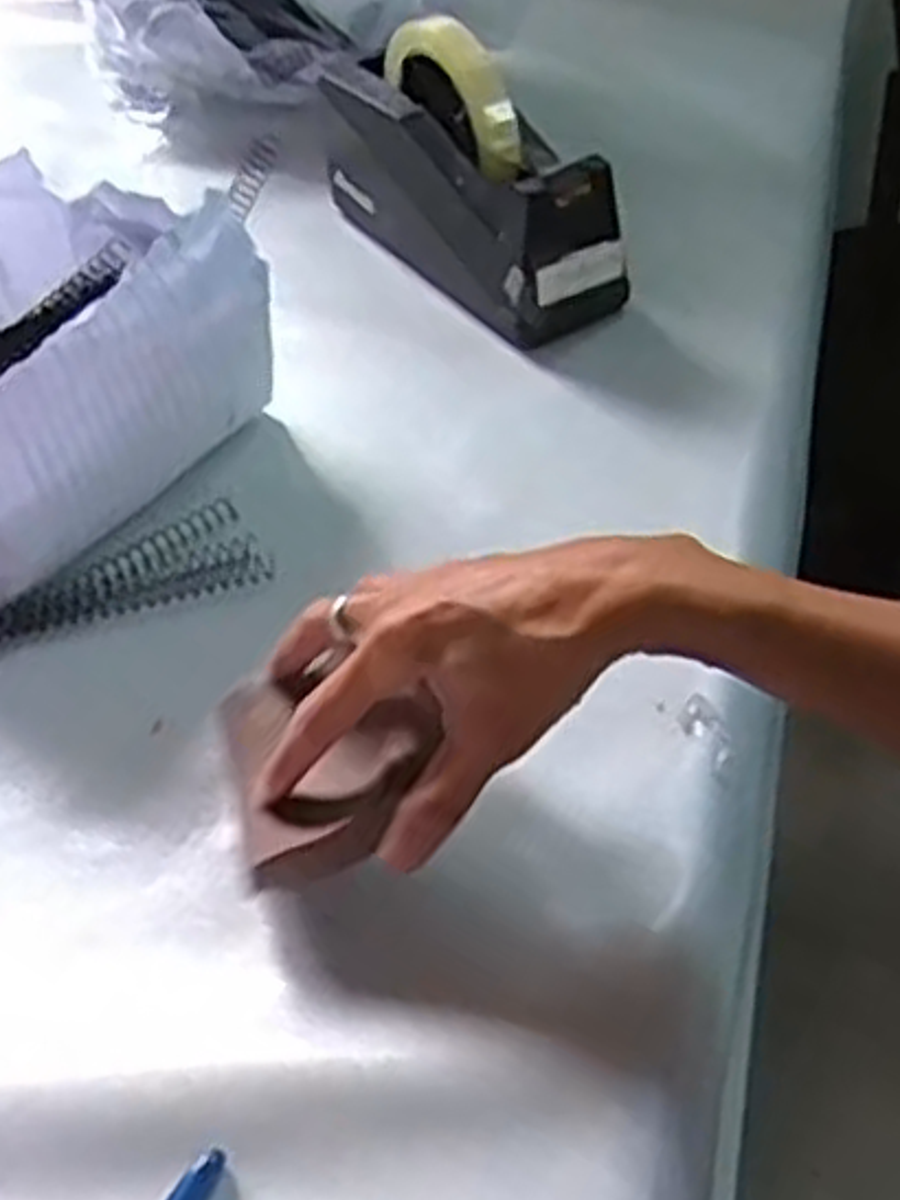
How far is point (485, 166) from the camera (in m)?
0.696
